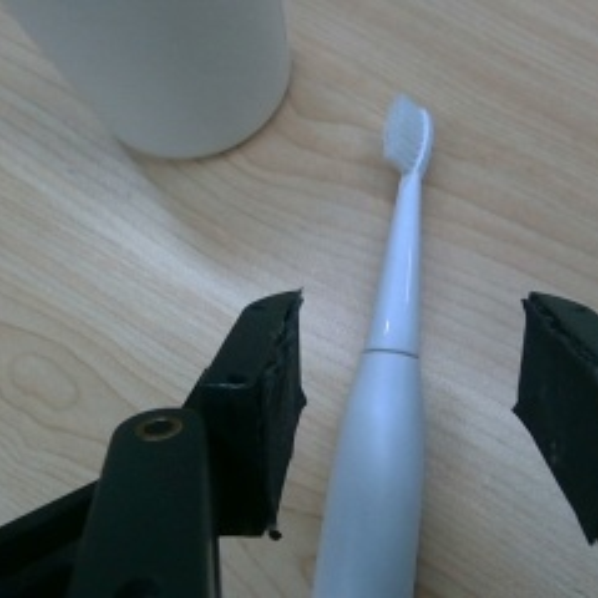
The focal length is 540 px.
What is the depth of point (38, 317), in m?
0.169
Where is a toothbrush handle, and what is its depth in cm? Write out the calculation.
Position in the image: (367, 546)
Endpoints: (331, 472), (423, 480)
Apparent size = √((423 - 331)² + (480 - 472)²) = 92 px
Physical size ≈ 2.4 cm
Depth = focal length · physical size / apparent size = 540 · 2.4 / 92 = 14.1 cm
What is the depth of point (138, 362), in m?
0.164
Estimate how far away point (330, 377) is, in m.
0.162
